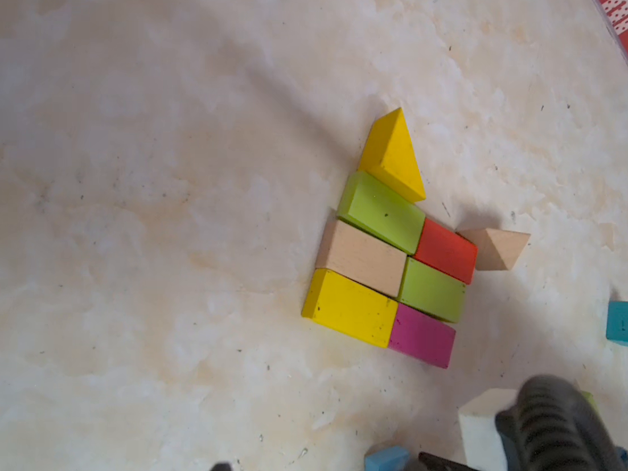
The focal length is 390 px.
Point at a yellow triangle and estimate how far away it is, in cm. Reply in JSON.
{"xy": [392, 159], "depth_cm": 23.8}
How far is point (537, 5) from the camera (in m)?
0.368
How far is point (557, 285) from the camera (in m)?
0.377
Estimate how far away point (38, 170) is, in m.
0.173
